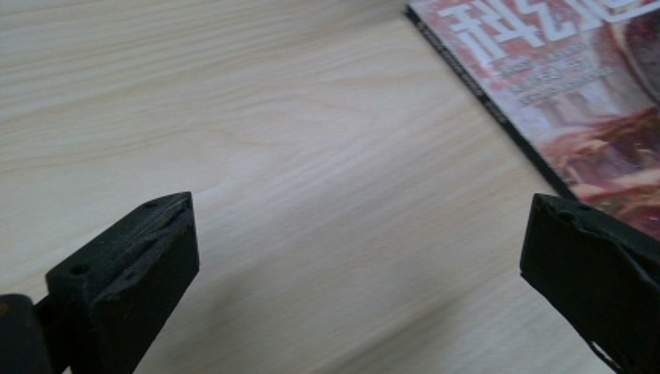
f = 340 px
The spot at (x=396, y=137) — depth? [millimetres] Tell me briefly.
Approximately 141 millimetres.
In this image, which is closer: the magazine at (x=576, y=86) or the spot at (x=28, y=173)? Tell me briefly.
It's the spot at (x=28, y=173).
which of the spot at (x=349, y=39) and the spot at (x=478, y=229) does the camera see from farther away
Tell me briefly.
The spot at (x=349, y=39) lies farther out.
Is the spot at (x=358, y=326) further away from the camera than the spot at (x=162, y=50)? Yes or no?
no
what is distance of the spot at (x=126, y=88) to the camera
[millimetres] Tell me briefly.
141 millimetres or so.
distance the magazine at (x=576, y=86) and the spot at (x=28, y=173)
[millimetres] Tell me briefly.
235 millimetres
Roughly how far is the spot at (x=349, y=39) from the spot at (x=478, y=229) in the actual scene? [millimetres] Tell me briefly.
It's about 107 millimetres.
